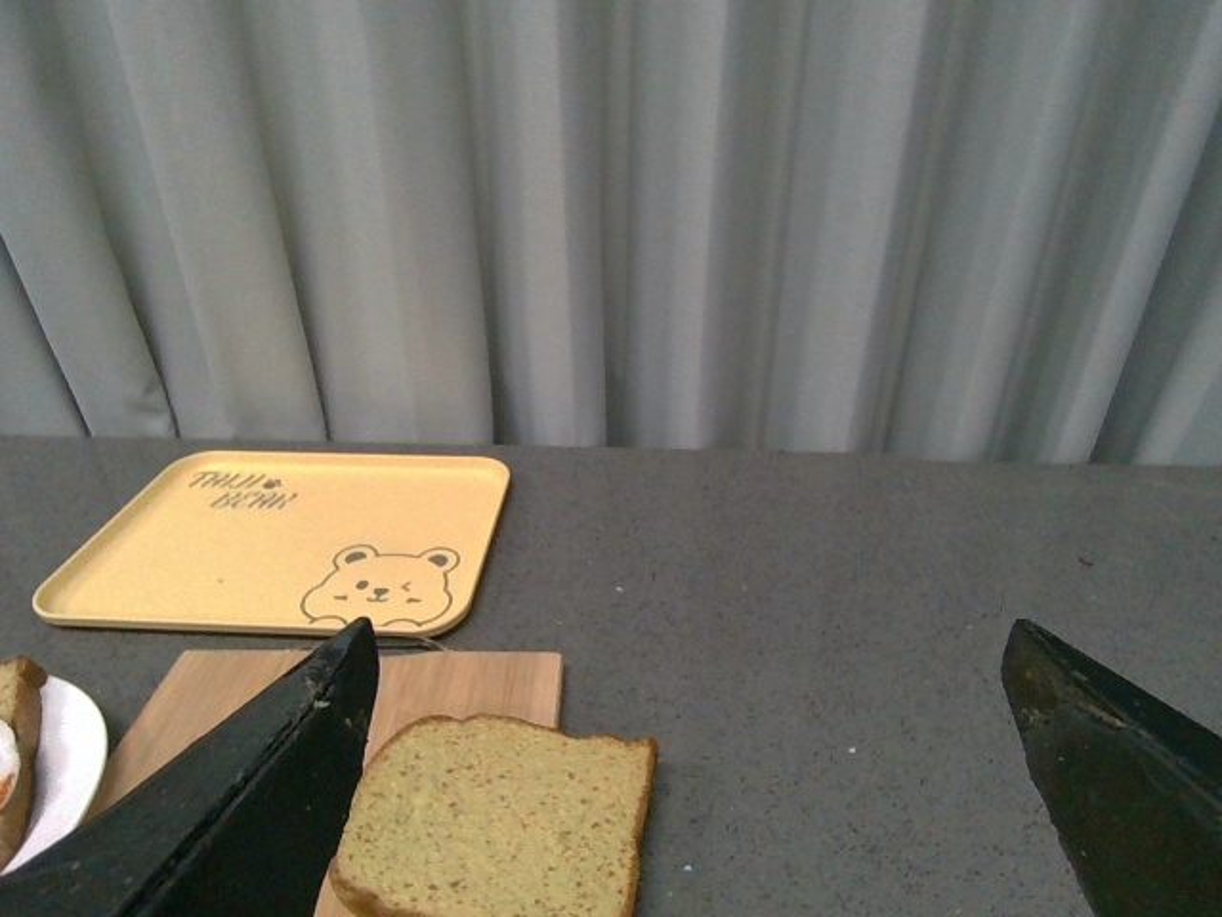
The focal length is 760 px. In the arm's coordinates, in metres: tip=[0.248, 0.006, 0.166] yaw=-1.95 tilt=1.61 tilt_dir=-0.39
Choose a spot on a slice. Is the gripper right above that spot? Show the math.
Slice: pixel (501, 820)
Going straight down, the gripper lands: below the picture
Error right in the picture ≈ -0.068 m
Error up in the picture ≈ 0.166 m
Picture right, in the arm's axes = (cos(yaw), sin(yaw)) = (cos(-1.95), sin(-1.95)) = (-0.370, -0.929)
Picture up, in the arm's axes = (-sin(yaw), cos(yaw)) = (0.929, -0.370)
Move = error right * picture right + error up * picture up = -0.068 * (-0.370, -0.929) + 0.166 * (0.929, -0.370) = (0.179, 0.002) m
New position = tip + move = (0.248, 0.006) + (0.179, 0.002) = (0.427, 0.008) m
Distance to move = sqrt(0.179^2 + 0.002^2) = 0.179 m
Lined up (within 0.02 m)? 0.179 >= 0.02, so no
